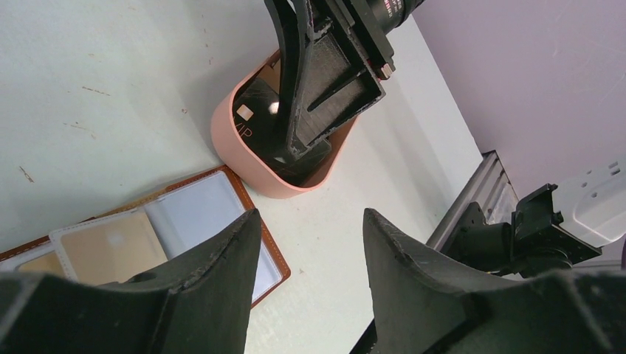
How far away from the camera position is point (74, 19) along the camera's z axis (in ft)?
0.696

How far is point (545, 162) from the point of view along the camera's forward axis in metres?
0.627

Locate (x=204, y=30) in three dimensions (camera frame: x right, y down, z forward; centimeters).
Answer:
(-9.7, -13.1, 27.9)

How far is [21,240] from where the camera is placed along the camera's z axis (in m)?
0.165

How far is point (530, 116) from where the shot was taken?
608 mm

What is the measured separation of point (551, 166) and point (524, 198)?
309 millimetres

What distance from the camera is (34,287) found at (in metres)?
0.033

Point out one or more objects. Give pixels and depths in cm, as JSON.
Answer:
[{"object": "pink tray", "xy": [240, 158], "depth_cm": 23.1}]

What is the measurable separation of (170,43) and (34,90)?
0.100 meters

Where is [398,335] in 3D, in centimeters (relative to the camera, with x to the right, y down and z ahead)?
(2.3, 4.3, 8.7)

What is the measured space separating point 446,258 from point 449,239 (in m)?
0.384

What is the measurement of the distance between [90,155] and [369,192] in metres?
0.265

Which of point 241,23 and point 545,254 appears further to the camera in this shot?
point 545,254

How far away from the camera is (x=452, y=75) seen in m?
0.659

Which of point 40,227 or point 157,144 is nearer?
point 40,227

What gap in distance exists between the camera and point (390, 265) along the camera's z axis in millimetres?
94

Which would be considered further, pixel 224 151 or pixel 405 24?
pixel 405 24

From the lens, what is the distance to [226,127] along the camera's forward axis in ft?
0.725
